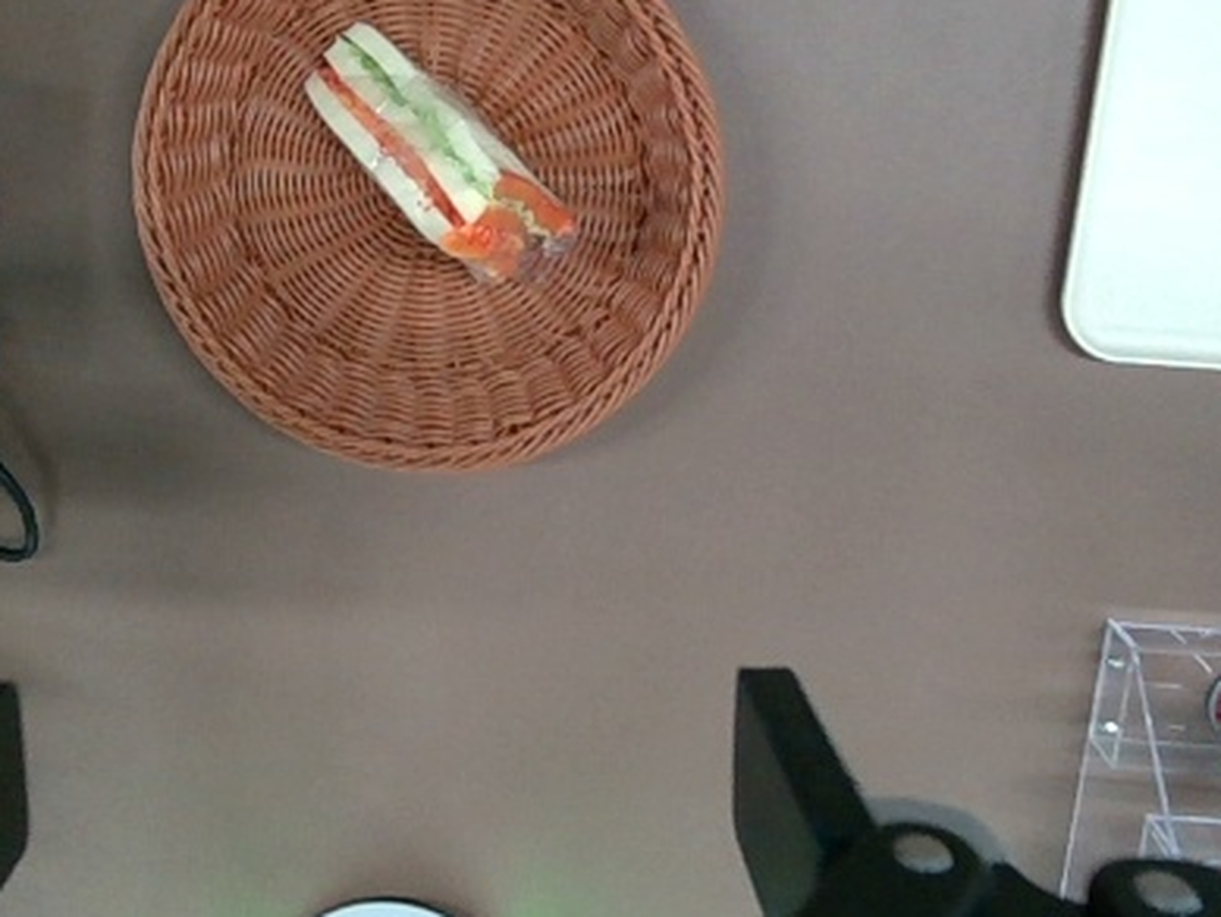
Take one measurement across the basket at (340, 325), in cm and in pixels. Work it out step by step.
Real size: about 29.1 cm
Opposite edges: (136, 177), (720, 177)
Size in the image = 720 - 136 = 584 px
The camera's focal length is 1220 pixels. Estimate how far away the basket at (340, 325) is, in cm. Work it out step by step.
Distance from the camera = focal length * real size / size in the image = 1220 * 29.1 / 584 = 60.8 cm
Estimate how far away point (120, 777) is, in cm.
74.3
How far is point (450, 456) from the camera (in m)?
0.632
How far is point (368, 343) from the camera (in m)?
0.661
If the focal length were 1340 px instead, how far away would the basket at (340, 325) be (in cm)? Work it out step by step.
Distance from the camera = focal length * real size / size in the image = 1340 * 29.1 / 584 = 66.8 cm
